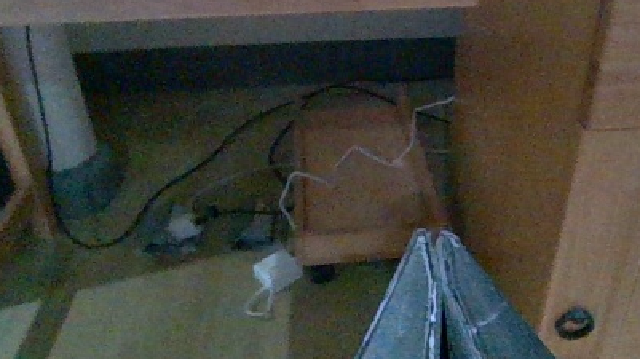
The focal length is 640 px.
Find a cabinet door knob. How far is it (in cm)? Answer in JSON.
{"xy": [573, 324], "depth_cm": 65.8}
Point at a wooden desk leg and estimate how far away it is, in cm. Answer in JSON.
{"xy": [5, 104], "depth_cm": 102.7}
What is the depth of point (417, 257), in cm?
9.2
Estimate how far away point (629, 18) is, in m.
0.461
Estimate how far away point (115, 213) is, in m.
1.205
